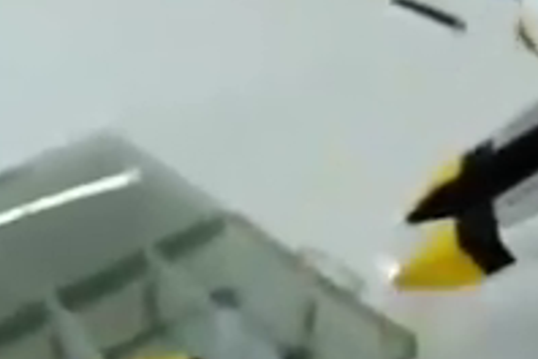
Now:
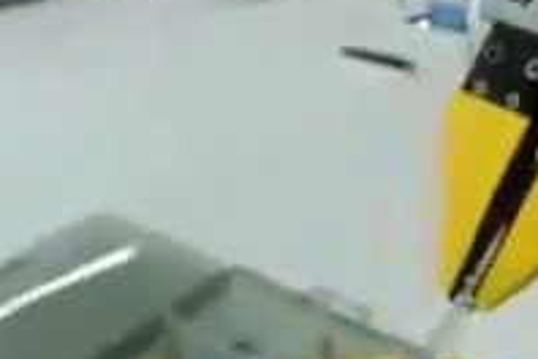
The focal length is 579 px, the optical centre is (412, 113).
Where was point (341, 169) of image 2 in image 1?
[365, 122]
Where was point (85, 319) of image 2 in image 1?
[69, 243]
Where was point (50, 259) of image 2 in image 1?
[47, 176]
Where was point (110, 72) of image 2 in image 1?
out of view
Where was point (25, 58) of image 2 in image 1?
out of view
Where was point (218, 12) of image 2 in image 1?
out of view
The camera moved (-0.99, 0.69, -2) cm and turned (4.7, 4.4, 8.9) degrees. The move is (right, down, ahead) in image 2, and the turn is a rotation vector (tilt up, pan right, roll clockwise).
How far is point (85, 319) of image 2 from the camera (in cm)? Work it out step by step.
Match in image 1: (69, 243)
Lens distortion: too large to triangulate
Depth by eye ≈ 24.8 cm
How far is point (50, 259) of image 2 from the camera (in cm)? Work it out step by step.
Match in image 1: (47, 176)
Lens distortion: too large to triangulate
Depth by eye ≈ 28.2 cm
